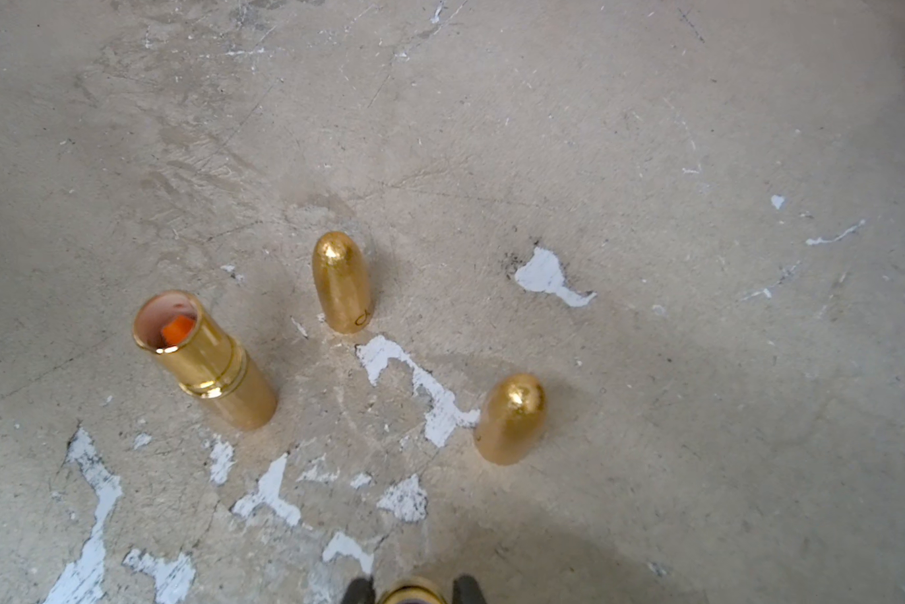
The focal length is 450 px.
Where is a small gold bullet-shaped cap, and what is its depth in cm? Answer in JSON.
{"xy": [342, 282], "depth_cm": 14.6}
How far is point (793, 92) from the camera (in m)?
0.222
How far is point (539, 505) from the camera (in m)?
0.143
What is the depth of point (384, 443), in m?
0.152
